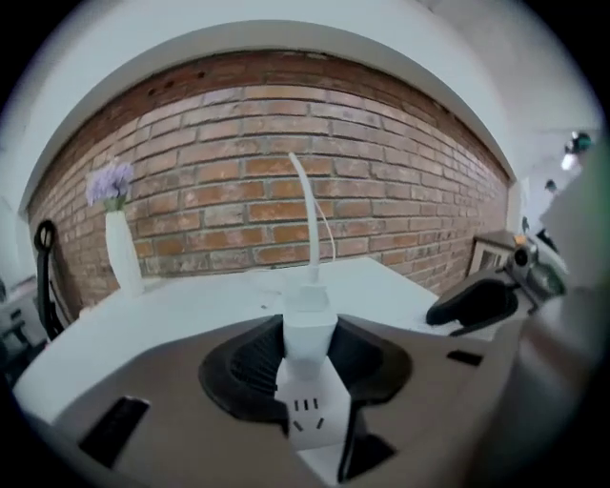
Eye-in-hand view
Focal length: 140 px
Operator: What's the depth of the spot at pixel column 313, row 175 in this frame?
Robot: 37.0 centimetres
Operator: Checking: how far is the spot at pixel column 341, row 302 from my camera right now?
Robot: 24.3 centimetres
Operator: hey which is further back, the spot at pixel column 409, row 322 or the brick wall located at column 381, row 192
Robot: the brick wall located at column 381, row 192
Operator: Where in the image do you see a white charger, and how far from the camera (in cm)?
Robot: column 310, row 325, 7.5 centimetres
